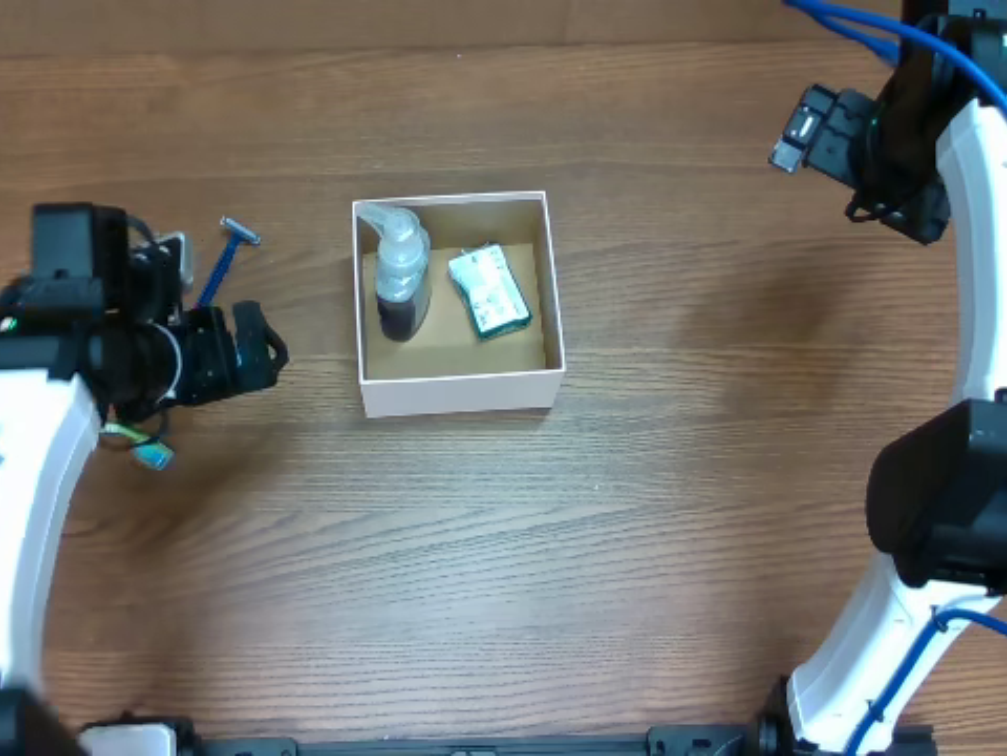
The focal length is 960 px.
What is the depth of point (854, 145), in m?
0.696
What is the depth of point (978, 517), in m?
0.492
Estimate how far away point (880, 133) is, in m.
0.666
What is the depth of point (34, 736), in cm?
40.8
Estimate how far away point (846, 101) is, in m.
0.713
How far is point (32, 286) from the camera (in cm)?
59.0
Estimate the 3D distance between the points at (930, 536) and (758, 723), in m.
0.266
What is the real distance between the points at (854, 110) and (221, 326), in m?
0.496
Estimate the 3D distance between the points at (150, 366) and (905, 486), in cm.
46.9
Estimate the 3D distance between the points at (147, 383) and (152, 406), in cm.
6.4
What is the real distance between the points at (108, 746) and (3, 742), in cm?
21.2
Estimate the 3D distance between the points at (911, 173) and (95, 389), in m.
0.555
